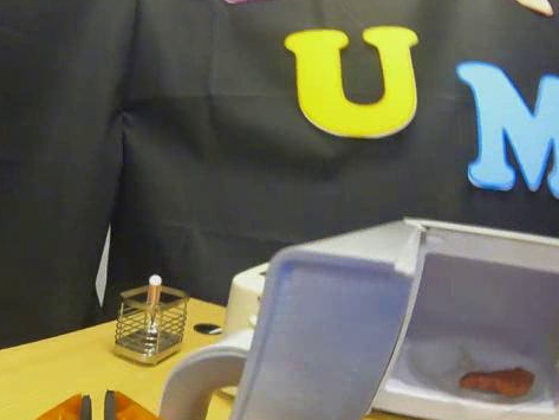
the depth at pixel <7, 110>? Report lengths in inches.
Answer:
27 in
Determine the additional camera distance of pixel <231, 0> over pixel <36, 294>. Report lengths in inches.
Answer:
8 in
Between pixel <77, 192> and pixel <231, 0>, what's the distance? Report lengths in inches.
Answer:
30 in
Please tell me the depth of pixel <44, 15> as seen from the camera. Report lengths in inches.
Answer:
29 in
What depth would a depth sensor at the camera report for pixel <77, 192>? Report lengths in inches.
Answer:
34 in
